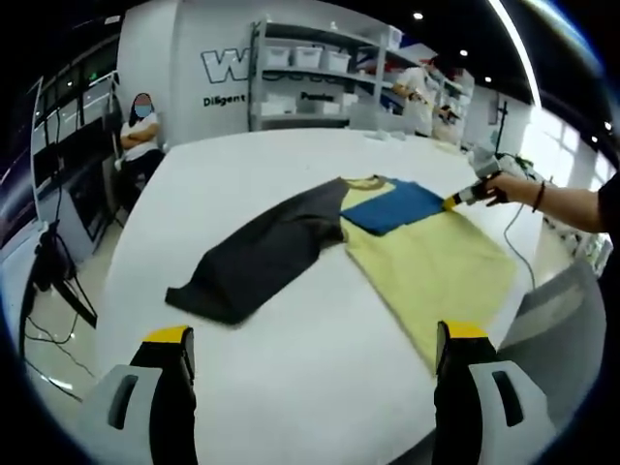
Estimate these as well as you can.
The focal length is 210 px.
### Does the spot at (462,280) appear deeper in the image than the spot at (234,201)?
no

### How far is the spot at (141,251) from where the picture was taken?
0.260 m

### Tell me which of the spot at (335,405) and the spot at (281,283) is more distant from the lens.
the spot at (281,283)

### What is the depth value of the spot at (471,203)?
0.366 m

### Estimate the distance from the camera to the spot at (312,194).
0.427 m

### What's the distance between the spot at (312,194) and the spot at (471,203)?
0.366 m

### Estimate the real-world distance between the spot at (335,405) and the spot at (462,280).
0.263 m

